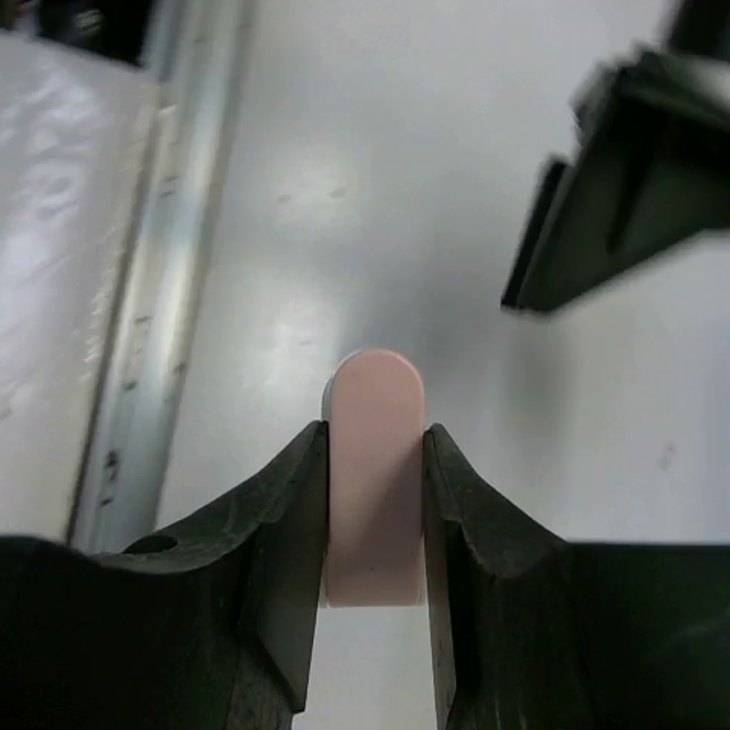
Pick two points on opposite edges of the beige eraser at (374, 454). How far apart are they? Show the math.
Actual size ~ 5.5 cm
Edges: (374, 350), (374, 604)
Size in pixels = 604 - 350 = 254 px
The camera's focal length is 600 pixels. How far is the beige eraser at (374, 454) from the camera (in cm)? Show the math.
Distance = focal length * actual size / size in pixels = 600 * 5.5 / 254 = 13.0 cm
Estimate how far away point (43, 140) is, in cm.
37.0
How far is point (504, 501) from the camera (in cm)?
9.5
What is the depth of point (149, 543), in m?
0.075
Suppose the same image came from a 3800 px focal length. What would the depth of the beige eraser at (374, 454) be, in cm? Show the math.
Distance = focal length * actual size / size in pixels = 3800 * 5.5 / 254 = 82.3 cm
